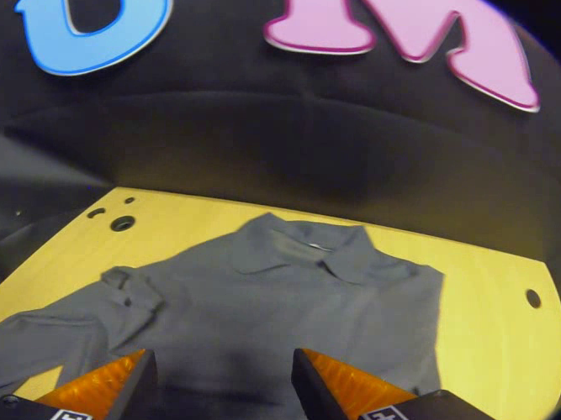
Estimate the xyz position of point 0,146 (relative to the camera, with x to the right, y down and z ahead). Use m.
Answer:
(-0.605, -0.201, 0.343)

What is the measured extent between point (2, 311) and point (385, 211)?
677mm

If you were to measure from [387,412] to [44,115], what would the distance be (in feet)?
2.058

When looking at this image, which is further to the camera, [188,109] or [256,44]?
[188,109]

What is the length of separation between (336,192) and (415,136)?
0.170m

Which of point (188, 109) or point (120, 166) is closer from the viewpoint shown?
point (188, 109)

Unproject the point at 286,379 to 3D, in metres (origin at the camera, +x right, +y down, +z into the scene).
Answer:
(0.015, 0.179, 0.209)

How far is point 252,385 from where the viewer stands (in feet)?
0.661

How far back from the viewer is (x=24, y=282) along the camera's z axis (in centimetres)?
28.2

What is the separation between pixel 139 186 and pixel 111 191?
87mm

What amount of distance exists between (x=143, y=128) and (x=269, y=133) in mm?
208

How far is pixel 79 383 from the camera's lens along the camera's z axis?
0.067 metres

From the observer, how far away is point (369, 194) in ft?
1.395

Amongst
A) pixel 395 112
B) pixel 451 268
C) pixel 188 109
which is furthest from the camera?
pixel 451 268

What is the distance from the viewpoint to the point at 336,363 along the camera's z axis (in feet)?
0.371

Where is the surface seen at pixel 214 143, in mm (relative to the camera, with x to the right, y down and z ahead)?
(-96, -119, 396)

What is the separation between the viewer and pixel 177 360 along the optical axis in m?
0.214

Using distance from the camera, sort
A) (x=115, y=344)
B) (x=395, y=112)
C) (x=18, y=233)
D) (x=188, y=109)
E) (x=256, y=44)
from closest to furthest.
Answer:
1. (x=115, y=344)
2. (x=256, y=44)
3. (x=395, y=112)
4. (x=188, y=109)
5. (x=18, y=233)

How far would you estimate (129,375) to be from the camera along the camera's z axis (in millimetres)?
84

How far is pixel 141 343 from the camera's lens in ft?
0.747

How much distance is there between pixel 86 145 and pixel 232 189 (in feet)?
1.056

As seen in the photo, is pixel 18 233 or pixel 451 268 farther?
pixel 18 233

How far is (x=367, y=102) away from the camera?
29.6 centimetres
